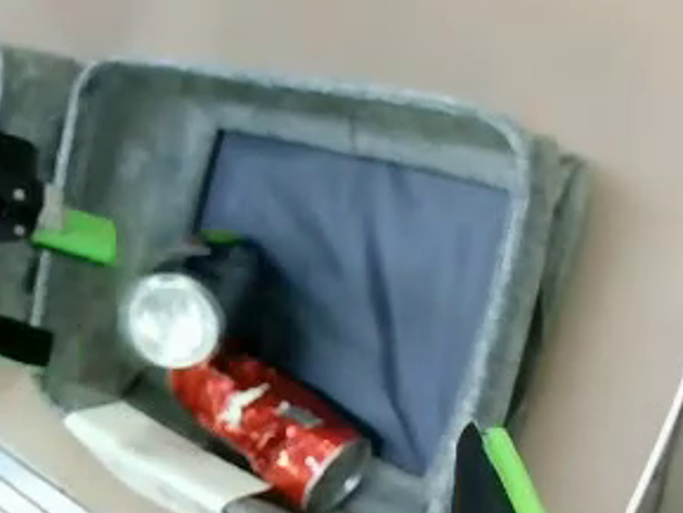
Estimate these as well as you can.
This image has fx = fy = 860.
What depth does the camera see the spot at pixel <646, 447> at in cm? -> 42
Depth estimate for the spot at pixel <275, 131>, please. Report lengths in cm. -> 54
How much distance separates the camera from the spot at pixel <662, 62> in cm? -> 44
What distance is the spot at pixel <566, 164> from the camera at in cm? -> 45
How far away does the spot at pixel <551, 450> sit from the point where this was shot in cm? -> 44
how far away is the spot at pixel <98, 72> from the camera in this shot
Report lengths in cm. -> 49
